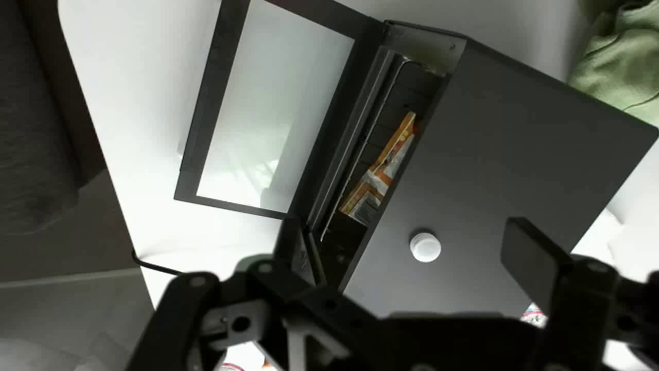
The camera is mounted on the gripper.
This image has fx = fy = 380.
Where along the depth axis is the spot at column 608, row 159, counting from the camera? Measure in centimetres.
33.0 cm
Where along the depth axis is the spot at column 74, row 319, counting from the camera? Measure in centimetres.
115.2 cm
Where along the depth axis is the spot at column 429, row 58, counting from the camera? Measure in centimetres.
36.6 cm
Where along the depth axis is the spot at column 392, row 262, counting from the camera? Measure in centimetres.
35.7 cm
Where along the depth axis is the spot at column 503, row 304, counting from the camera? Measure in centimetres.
39.0 cm
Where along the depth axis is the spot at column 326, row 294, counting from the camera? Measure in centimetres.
9.6 cm
